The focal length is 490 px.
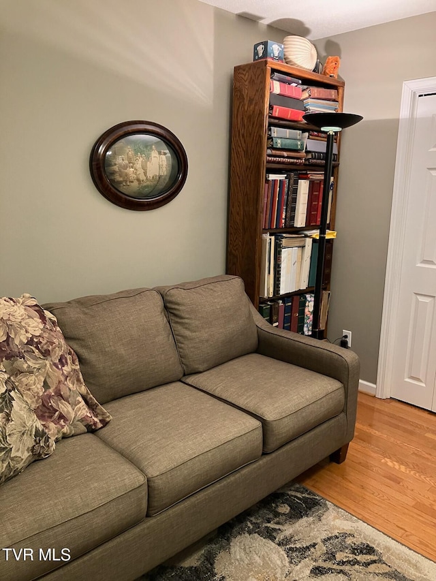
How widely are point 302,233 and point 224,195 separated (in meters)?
0.60

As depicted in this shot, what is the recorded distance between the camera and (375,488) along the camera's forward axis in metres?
2.32

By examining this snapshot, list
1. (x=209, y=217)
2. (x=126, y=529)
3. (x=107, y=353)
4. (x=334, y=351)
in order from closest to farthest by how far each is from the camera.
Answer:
(x=126, y=529), (x=107, y=353), (x=334, y=351), (x=209, y=217)

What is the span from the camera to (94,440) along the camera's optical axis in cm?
179

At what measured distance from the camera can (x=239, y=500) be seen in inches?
75.4

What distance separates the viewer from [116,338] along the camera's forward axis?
210 centimetres

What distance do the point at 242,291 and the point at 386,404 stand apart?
1320 millimetres

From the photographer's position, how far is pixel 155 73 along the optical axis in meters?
2.57

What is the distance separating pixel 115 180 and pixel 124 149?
0.17 m

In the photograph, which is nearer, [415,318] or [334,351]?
[334,351]

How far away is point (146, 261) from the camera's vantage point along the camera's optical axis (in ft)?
8.90

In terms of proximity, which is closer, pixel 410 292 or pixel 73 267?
pixel 73 267

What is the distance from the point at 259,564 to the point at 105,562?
0.63 metres

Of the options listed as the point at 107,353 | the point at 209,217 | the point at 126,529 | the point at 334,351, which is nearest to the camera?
the point at 126,529

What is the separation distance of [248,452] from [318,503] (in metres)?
0.54

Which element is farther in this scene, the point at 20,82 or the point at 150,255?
the point at 150,255

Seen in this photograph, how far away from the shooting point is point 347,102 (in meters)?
3.22

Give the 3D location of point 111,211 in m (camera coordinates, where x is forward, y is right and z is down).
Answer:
(2.51, -0.55, -0.41)

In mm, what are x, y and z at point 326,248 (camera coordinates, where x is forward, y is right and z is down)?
(3305, 740, -283)

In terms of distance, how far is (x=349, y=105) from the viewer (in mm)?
3213

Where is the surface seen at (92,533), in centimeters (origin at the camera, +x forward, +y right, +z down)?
(143, -37, 71)

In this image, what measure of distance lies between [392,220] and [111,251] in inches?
69.4

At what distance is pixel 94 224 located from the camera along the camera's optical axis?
2.46 meters
